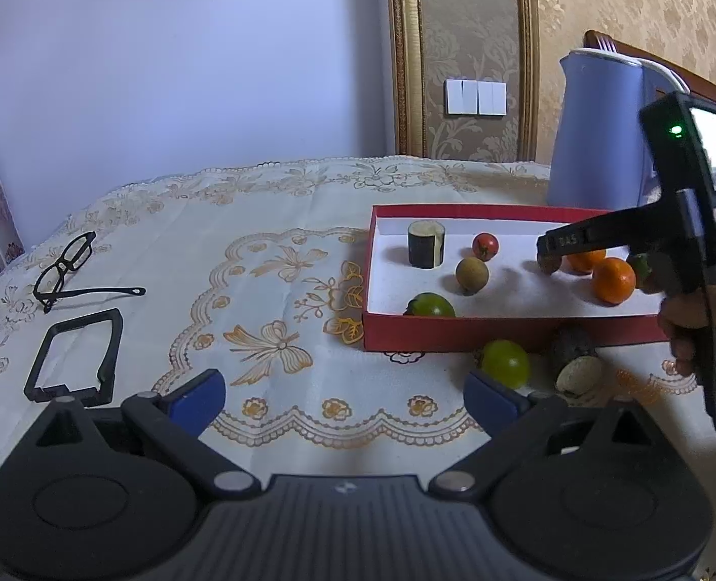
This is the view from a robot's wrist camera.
### Which of the brown longan at pixel [471, 275] and the blue kettle at pixel [594, 133] is at the greater distance from the camera?
the blue kettle

### Tell me which of the green tomato at pixel [506, 363] and the red tomato at pixel [485, 246] sits nearer to the lens.
the green tomato

### Need depth of the white floor at pixel [423, 400] from the camera. Roughly is fine.
roughly 230 millimetres

### From this vantage point, how far off is the point at [317, 196]? Roughly is fine.
roughly 519 millimetres

### the depth at the point at [251, 174]? Roughly is fine.
roughly 634 millimetres

### Judging from the image, how far is the brown longan at pixel [471, 275] from the red tomato at pixel [485, 246]? Roughly is fine.
roughly 56 millimetres

### Estimate the camera's range to the point at [557, 107]. Roughly is fine.
roughly 913 millimetres

### So how far away from us is the point at [497, 447] in this picture? Roughly is fine.
roughly 72 millimetres

